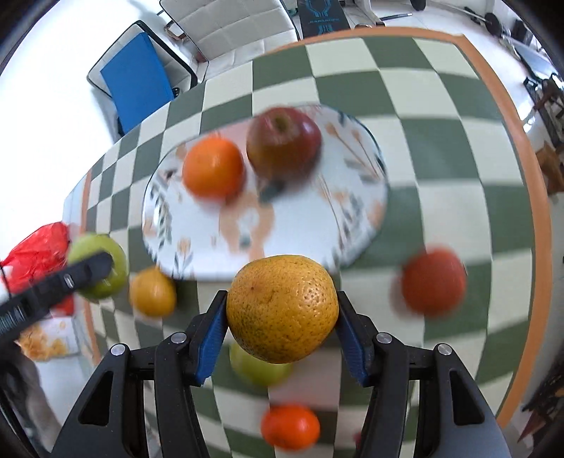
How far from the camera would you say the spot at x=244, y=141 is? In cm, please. about 21.0cm
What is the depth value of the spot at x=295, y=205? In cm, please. about 19.7cm
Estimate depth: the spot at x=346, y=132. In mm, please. about 170mm
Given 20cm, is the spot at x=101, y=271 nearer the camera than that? yes
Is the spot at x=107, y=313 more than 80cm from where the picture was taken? no
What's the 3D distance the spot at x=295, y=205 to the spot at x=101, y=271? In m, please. about 0.168m
